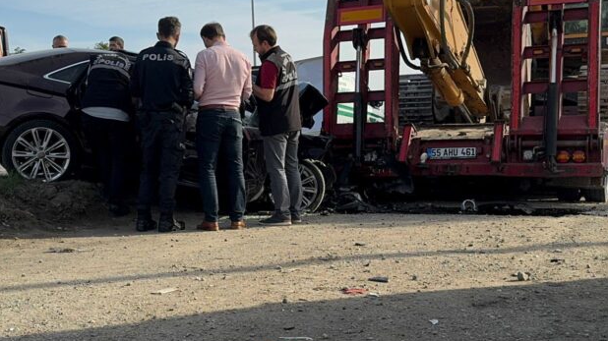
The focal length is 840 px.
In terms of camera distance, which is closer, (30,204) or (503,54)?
(30,204)

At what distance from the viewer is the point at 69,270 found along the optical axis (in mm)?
5702

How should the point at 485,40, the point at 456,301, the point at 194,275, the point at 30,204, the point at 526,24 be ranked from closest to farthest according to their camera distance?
the point at 456,301 → the point at 194,275 → the point at 30,204 → the point at 526,24 → the point at 485,40

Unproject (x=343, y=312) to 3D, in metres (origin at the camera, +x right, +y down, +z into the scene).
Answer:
(0.21, 0.74, 4.34)

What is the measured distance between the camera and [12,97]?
8.39m

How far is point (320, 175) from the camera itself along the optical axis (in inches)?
367

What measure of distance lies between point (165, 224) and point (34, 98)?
2.01 meters

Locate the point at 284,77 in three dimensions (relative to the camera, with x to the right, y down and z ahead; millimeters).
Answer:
(-189, -913, 8197)

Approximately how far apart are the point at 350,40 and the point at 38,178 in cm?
399

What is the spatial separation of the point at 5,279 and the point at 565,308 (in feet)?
11.3

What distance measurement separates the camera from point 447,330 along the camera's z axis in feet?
13.0

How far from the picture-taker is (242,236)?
7438mm

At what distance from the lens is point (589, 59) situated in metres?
9.41

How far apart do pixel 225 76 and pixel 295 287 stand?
322 centimetres

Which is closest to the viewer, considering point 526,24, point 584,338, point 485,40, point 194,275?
point 584,338

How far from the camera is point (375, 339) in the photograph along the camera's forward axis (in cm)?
382

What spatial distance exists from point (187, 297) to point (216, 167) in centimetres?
384

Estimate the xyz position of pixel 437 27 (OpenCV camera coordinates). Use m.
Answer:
(1.41, -1.52, 8.96)

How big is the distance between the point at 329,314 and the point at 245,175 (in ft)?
15.2

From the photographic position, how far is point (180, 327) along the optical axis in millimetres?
4059

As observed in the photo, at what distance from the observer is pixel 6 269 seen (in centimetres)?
579

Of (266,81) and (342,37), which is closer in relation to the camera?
(266,81)

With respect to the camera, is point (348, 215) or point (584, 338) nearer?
point (584, 338)
